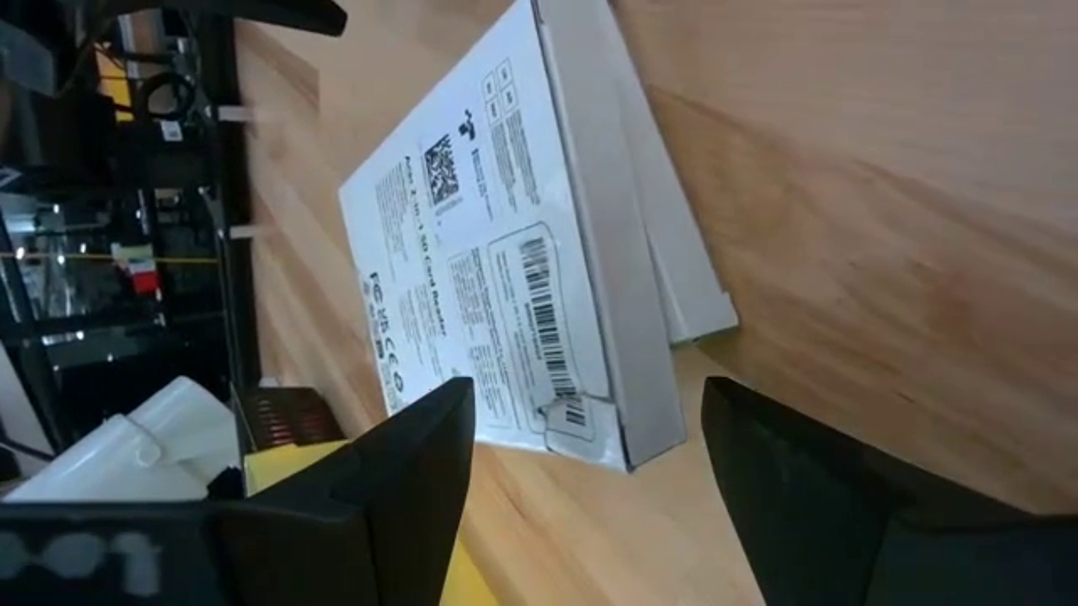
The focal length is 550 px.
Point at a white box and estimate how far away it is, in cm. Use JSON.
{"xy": [533, 266], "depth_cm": 10.3}
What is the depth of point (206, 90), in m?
0.439
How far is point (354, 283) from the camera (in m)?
0.293
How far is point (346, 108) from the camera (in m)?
0.260
